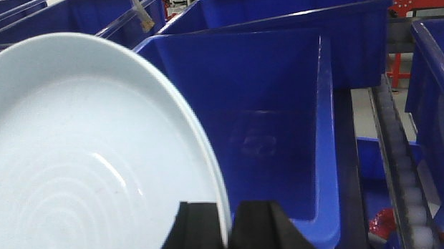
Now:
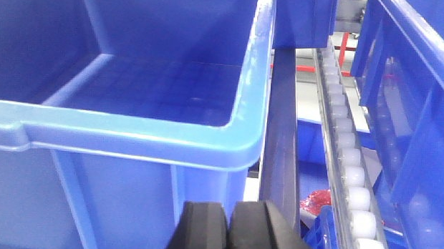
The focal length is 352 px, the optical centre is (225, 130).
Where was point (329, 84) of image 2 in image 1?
[386, 119]
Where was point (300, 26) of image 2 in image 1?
[353, 70]
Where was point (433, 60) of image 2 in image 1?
out of view
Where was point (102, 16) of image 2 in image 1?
[180, 81]
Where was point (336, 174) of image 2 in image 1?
[400, 214]
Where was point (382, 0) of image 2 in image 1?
[426, 57]
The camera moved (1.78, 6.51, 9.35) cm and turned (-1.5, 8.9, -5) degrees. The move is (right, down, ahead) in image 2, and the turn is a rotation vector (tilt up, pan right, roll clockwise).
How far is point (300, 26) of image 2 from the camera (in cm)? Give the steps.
Match in image 1: (353, 70)
Lens distortion: small
Corrected for the turn = (353, 70) rotated by (1.5, -8.9, 5) degrees = (299, 72)
Disparity in y = 72 - 26 = 46 px
Pixels from centre = 72 - 130 = -58 px
Depth = (focal length * move down - pixels from centre * move ahead) / disparity = (352 * 6.51 - (-58) * 9.35) / 46 = (2291.52 - (-542.3)) / 46 = 2833.82 / 46 = 61.6 cm
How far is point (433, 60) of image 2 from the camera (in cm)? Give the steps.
Match in image 1: out of view, so can't triangulate
Estimated depth: about 27.1 cm
